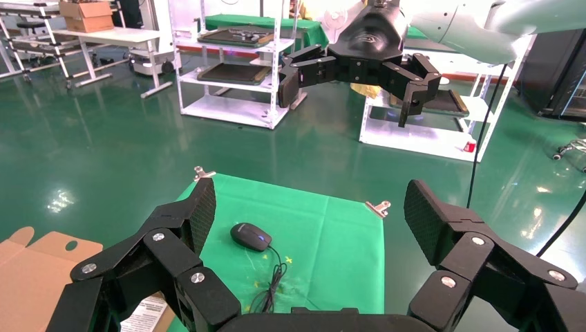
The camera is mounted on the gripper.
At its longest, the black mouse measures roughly 9.2 cm.
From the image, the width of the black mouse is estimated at 5.2 cm.
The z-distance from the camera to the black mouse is 69.2 cm.
